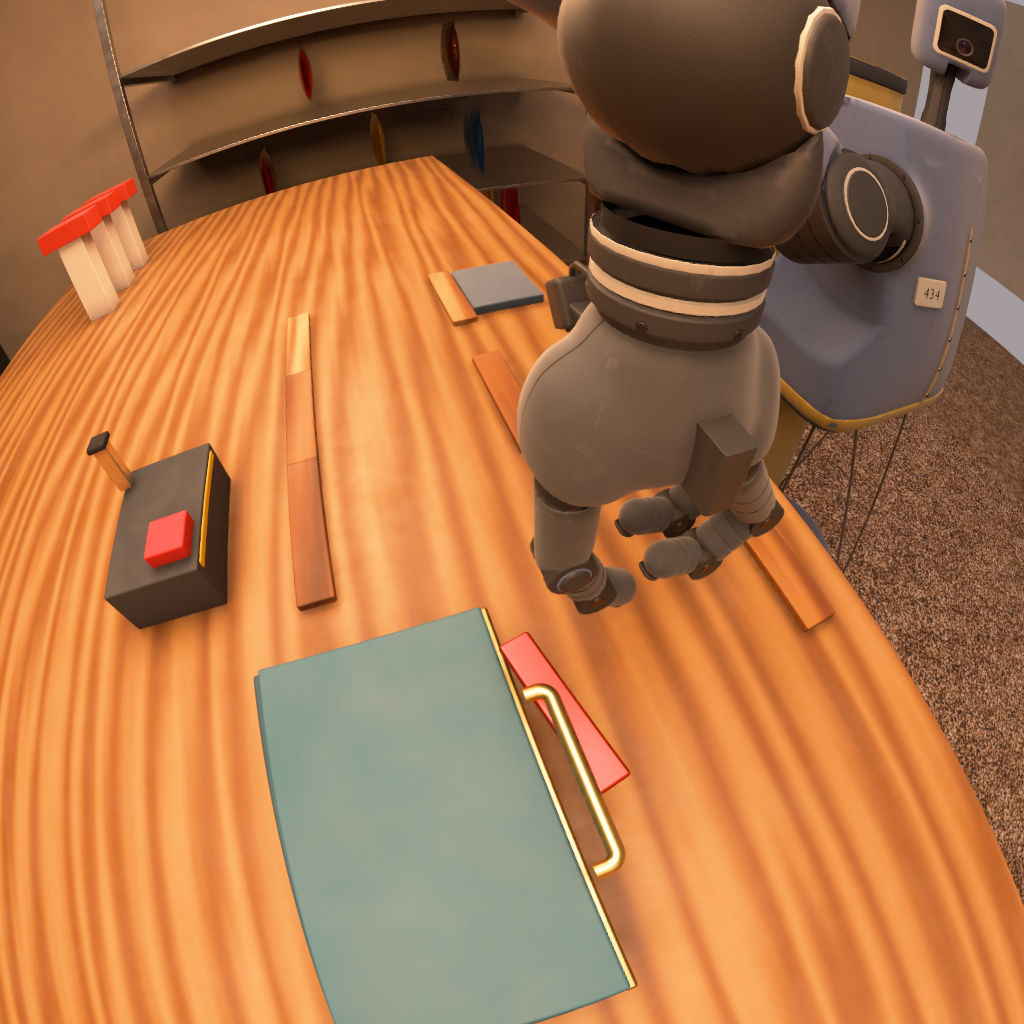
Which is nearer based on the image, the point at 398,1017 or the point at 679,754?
the point at 398,1017

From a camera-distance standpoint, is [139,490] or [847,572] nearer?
[139,490]

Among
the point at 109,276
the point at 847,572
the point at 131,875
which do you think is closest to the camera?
the point at 131,875

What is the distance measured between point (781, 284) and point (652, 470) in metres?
0.67

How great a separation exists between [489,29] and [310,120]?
44.55 inches

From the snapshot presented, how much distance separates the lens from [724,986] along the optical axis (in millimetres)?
180

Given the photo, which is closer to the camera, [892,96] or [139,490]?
[139,490]

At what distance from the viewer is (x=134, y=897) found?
0.675 feet

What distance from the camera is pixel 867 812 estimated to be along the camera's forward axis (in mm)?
232

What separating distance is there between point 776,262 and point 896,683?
2.054ft

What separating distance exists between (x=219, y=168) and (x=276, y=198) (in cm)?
108.5

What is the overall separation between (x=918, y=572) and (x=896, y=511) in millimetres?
263

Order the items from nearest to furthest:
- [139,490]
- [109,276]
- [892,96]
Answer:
[139,490] → [892,96] → [109,276]

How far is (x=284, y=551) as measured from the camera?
38.1cm

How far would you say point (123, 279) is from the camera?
0.83 m

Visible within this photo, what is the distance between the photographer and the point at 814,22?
0.198ft

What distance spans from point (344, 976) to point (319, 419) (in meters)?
0.46

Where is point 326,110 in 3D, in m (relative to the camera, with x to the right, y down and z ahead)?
(-0.669, -1.447, 1.384)

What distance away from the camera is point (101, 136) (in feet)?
4.24

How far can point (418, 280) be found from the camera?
666 millimetres

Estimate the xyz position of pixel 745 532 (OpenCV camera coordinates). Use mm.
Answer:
(122, 11, 252)

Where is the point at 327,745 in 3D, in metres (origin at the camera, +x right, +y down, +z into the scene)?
(-0.093, 0.118, 0.232)

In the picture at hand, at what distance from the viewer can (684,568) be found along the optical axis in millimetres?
257
